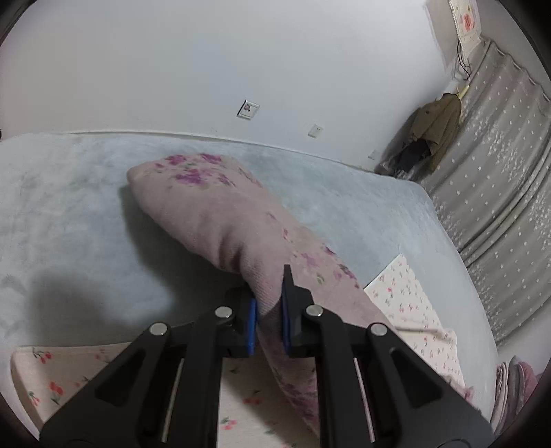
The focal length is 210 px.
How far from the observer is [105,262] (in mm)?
130

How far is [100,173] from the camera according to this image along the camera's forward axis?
169 millimetres

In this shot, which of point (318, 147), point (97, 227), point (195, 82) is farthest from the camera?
point (318, 147)

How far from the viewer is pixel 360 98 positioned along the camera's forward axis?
1.20 metres

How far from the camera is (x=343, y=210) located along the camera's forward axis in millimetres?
367

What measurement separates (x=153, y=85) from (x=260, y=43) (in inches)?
20.38

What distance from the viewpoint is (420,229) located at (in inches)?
24.00

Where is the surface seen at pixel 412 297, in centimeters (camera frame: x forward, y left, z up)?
(30.5, -26.9, -14.5)

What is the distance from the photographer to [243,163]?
0.980 feet

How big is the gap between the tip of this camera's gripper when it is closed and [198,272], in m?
0.07

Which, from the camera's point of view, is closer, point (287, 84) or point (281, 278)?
point (281, 278)

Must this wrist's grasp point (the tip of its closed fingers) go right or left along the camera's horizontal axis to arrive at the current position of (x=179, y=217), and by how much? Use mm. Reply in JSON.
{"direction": "left", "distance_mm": 54}

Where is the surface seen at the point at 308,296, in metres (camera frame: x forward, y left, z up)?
(0.084, -0.018, -0.033)

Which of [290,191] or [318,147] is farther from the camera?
[318,147]

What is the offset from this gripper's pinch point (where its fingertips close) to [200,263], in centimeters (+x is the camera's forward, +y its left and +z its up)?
(4.4, 5.7, -0.4)

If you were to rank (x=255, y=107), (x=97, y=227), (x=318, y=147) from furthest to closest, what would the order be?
(x=318, y=147), (x=255, y=107), (x=97, y=227)

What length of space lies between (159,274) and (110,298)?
4.7 cm

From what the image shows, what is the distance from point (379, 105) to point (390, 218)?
1327mm

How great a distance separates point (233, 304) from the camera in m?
0.08

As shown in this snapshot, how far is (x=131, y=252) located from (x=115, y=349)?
0.08 meters

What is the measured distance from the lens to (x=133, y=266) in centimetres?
14.2

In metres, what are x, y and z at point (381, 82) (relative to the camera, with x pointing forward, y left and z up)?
(1.115, -0.819, 0.974)

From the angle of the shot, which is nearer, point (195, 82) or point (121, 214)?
point (121, 214)

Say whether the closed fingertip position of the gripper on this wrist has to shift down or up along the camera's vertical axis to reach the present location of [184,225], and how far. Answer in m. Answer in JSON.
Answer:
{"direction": "up", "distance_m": 0.031}

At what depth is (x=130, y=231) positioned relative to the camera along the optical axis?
0.517ft

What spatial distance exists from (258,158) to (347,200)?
0.657ft

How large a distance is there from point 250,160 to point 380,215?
34.1 centimetres
